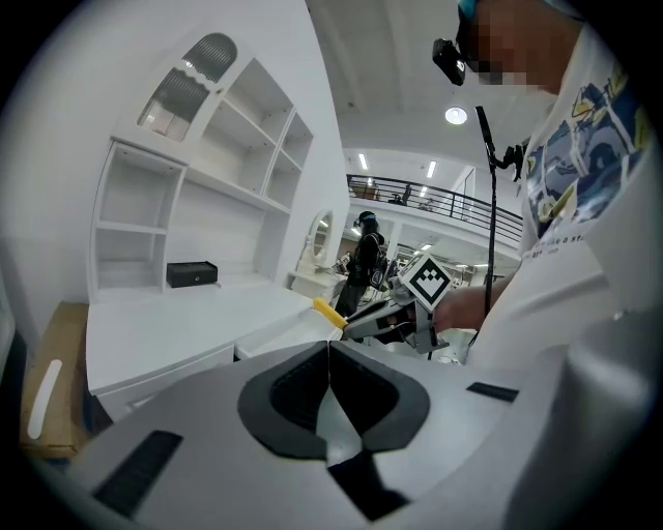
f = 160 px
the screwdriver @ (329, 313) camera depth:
0.26 metres.
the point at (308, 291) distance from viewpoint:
1.55 metres.
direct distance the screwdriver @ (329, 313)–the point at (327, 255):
2.07 metres.
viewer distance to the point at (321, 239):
2.24 metres.
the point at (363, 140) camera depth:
3.56 metres.
